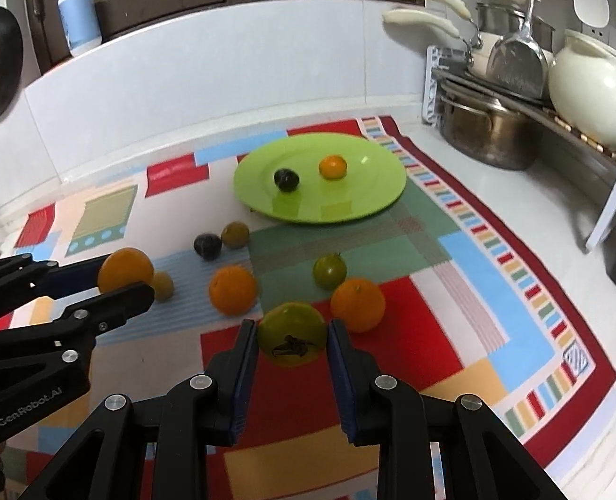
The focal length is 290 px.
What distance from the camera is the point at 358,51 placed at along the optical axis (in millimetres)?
412

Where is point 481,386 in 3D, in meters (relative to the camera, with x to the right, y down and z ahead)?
(0.132, 0.102, 0.173)

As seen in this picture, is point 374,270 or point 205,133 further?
point 205,133

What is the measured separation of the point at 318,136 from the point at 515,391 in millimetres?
422

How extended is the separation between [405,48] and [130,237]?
0.553 metres

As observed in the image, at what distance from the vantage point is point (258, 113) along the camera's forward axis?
444mm

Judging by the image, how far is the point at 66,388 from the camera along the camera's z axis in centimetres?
6.6

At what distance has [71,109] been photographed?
317 mm

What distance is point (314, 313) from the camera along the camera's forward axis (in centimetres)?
11.6

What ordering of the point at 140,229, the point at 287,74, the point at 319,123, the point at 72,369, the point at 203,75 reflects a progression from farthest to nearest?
the point at 319,123
the point at 287,74
the point at 203,75
the point at 140,229
the point at 72,369

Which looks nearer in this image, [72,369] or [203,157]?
[72,369]

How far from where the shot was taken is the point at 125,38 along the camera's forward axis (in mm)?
282

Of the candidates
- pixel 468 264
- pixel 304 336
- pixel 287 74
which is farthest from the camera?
pixel 287 74

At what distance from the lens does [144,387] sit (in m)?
0.185

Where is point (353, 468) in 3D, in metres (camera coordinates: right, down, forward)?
(0.031, 0.138, 0.144)

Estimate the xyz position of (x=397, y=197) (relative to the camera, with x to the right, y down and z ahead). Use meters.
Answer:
(0.099, -0.058, 0.307)

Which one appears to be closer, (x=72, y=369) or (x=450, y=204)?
(x=72, y=369)

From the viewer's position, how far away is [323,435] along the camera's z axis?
6.40 inches

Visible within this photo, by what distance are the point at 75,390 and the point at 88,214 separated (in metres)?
0.417

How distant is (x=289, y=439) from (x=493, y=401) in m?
0.152

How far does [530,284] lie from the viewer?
233mm

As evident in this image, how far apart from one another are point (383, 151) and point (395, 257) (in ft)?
0.621

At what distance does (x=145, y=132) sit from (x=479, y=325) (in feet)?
1.723
